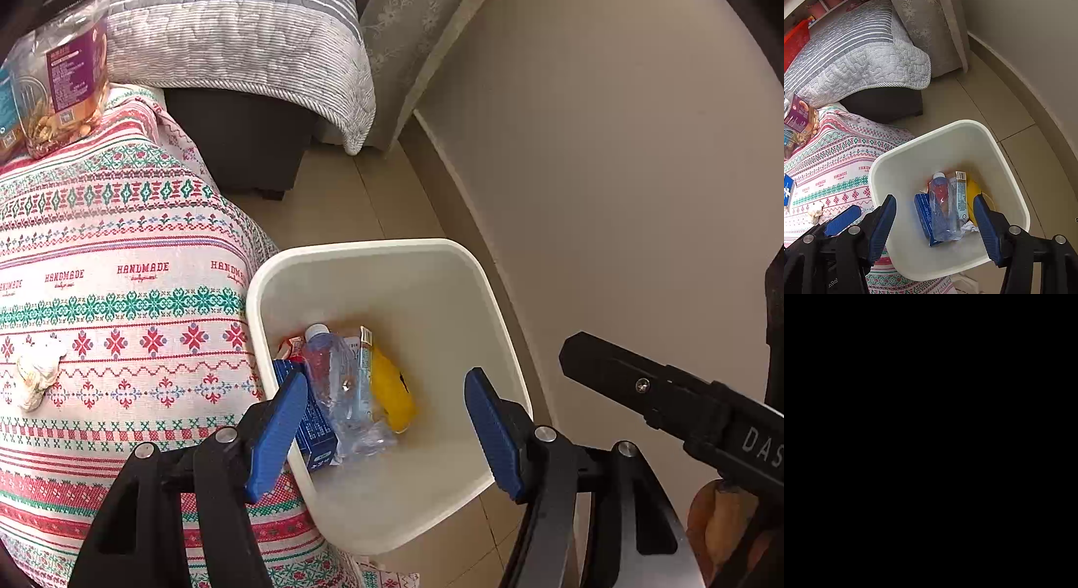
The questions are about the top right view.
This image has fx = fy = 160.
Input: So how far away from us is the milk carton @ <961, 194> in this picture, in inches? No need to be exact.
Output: approximately 15 inches
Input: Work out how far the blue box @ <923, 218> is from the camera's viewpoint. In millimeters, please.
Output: approximately 372 millimeters
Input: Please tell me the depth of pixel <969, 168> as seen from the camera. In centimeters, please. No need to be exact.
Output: approximately 40 centimeters
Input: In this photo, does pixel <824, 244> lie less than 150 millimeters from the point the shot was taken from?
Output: yes
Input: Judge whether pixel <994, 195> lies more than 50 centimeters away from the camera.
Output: no
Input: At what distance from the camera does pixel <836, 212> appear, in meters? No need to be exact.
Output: approximately 0.27 meters
